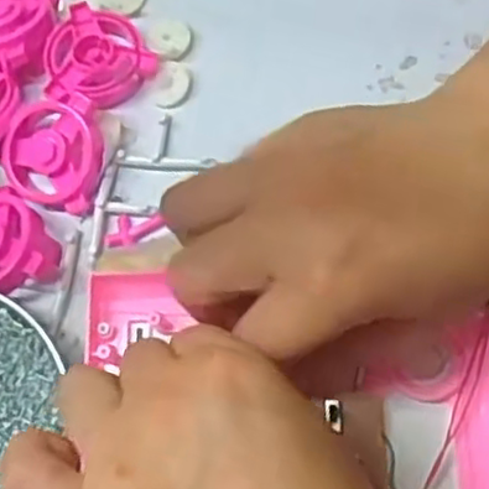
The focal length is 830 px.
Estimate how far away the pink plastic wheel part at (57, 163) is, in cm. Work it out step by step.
Opposite edges: (4, 135), (102, 174)
Physical span ≈ 5.0 cm
Span in the image = sqrt((102 - 4)^2 + (174 - 135)^2) = 105 px
Depth = focal length * physical span / span in the image = 830 * 5.0 / 105 = 39.5 cm
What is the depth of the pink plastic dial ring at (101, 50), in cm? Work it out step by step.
Opposite edges: (43, 59), (158, 59)
Physical span ≈ 5.6 cm
Span in the image = 158 - 43 = 115 px
Depth = focal length * physical span / span in the image = 830 * 5.6 / 115 = 40.4 cm
